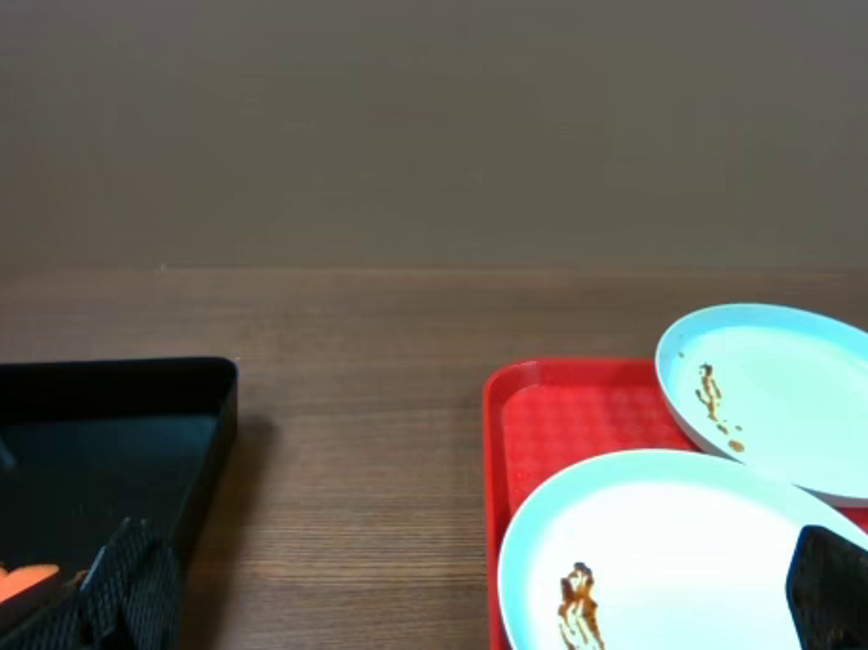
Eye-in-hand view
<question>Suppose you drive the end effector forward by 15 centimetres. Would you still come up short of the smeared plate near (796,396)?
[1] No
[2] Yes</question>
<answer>2</answer>
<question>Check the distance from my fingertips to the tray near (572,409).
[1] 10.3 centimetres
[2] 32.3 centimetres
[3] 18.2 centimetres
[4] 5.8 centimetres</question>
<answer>2</answer>
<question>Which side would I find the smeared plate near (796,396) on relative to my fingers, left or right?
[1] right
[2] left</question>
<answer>1</answer>
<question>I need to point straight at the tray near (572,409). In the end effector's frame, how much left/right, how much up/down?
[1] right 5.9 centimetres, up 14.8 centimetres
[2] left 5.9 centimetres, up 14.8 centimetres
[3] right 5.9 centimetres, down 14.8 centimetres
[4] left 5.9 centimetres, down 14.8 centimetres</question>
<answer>3</answer>
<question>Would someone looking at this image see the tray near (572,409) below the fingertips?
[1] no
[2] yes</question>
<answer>1</answer>
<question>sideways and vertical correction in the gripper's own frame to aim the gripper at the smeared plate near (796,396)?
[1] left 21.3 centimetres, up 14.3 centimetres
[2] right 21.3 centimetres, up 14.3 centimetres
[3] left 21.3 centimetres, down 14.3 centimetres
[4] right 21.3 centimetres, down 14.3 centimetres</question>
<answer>4</answer>
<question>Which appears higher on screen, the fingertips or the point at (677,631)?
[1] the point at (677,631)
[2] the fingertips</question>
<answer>2</answer>
